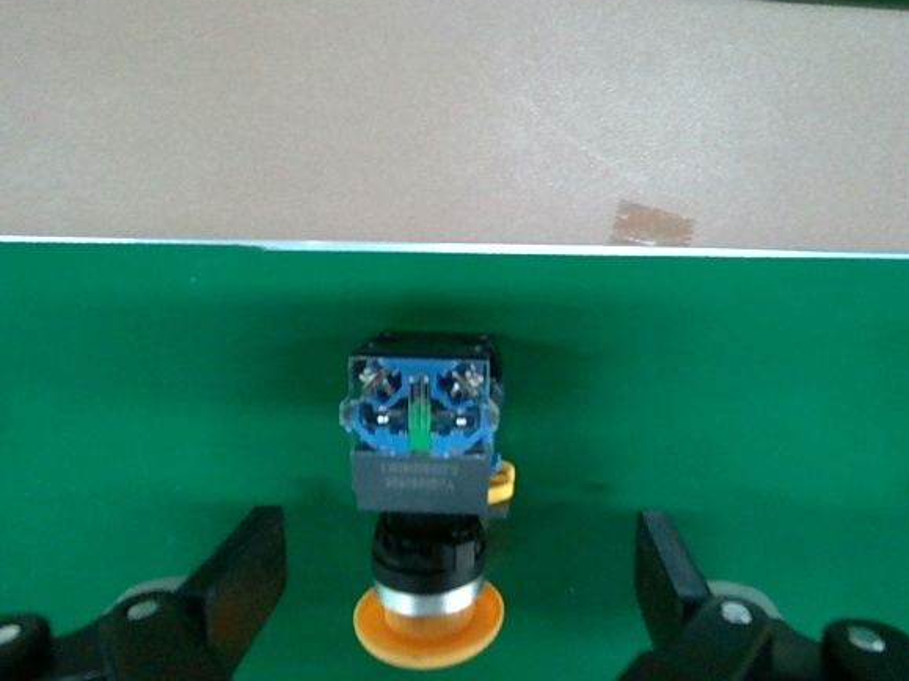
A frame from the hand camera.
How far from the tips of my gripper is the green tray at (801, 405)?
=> 95 millimeters
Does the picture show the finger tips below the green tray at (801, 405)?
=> yes
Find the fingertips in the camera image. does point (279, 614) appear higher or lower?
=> lower
